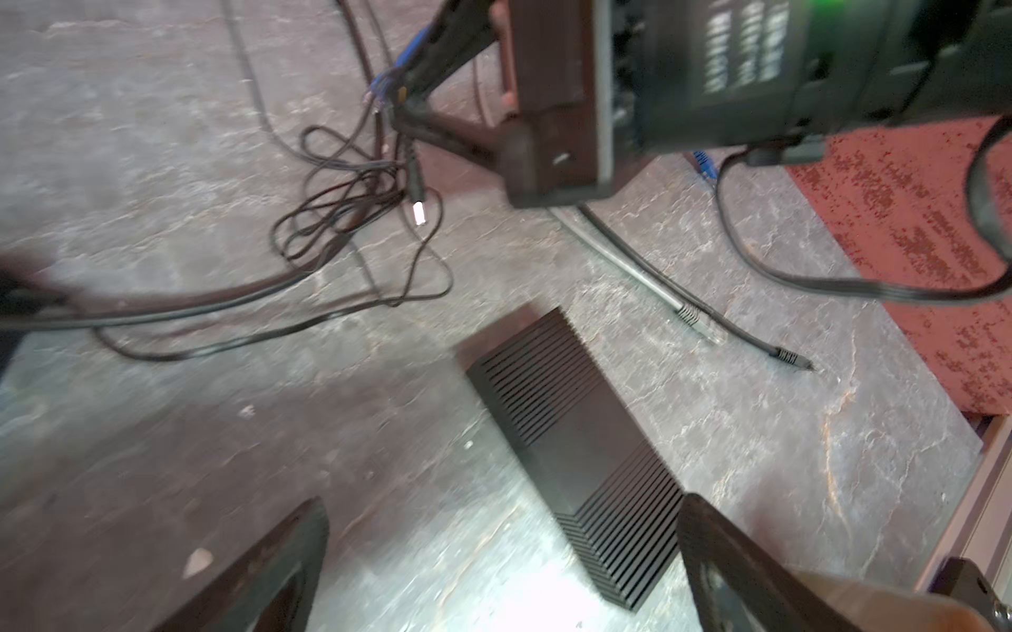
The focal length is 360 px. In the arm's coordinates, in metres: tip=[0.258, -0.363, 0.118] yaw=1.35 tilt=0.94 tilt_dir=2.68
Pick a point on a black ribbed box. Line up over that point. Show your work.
Black ribbed box: at (609, 488)
Going straight down, the gripper lands at: (435, 506)
Gap right in the image ~ 0.089 m
Gap up in the image ~ 0.007 m
Image right, in the arm's axes = (cos(yaw), sin(yaw)) = (cos(1.35), sin(1.35)) = (0.219, 0.976)
Image up, in the arm's axes = (-sin(yaw), cos(yaw)) = (-0.976, 0.219)
Move = gap right * image right + gap up * image up = 0.089 * (0.219, 0.976) + 0.007 * (-0.976, 0.219) = (0.013, 0.088) m
Goal = tip + move = (0.258, -0.363) + (0.013, 0.088) = (0.271, -0.275) m
Distance to move = sqrt(0.013**2 + 0.088**2) = 0.089 m
Lined up before moving (within 0.02 m)? 0.089 >= 0.02, so no
